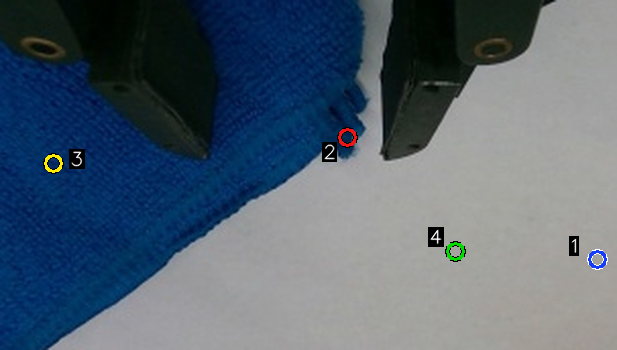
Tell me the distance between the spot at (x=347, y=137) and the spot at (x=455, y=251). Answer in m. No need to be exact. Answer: About 0.07 metres.
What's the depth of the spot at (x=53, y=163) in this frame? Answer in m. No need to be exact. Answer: About 0.10 metres.
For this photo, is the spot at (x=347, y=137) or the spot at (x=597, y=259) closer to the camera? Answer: The spot at (x=347, y=137).
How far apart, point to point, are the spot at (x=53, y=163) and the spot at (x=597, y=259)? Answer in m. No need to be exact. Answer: About 0.16 metres.
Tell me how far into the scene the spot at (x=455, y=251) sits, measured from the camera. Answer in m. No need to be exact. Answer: About 0.14 metres.
